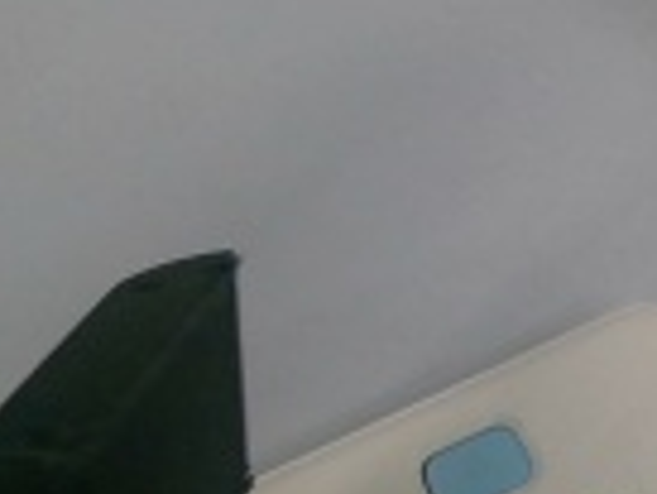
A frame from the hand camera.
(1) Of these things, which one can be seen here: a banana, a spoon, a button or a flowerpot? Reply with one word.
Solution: Button
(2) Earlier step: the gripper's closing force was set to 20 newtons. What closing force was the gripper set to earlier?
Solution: The gripper's closing force was set to 20 newtons.
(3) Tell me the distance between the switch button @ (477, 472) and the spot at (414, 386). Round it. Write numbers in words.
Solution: four centimetres
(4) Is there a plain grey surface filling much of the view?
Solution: Yes, a plain grey surface fills much of the view.
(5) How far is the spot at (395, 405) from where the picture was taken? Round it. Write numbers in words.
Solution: twenty-two centimetres
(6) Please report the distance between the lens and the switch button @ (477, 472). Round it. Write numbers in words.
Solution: eighteen centimetres
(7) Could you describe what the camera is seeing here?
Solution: The view is a soft, blurry close-up dominated by a plain grey surface. A dark, pointed shape rises from the lower left, and a pale cream object with a rounded light-blue patch sits at the lower right.
